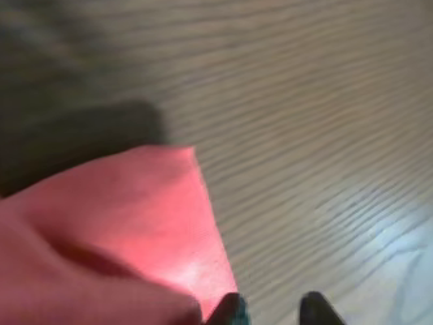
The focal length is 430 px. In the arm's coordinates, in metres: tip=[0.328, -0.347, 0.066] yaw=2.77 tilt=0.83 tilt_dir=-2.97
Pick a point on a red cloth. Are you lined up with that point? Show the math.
Red cloth: pixel (51, 256)
Going straight down, the gripper lands at: (146, 257)
Offset right in the image ≈ -0.027 m
Offset up in the image ≈ 0.004 m
Image right, in the arm's axes = (cos(yaw), sin(yaw)) = (cos(2.77), sin(2.77)) = (-0.932, 0.363)
Image up, in the arm's axes = (-sin(yaw), cos(yaw)) = (-0.363, -0.932)
Move = offset right · image right + offset up · image up = -0.027 · (-0.932, 0.363) + 0.004 · (-0.363, -0.932) = (0.024, -0.014) m
Target = tip + move = (0.328, -0.347) + (0.024, -0.014) = (0.352, -0.361) m
Distance to move = √(0.024² + (-0.014)²) = 0.028 m
Lined up (within 0.02 m)? 0.028 ≥ 0.02, so no
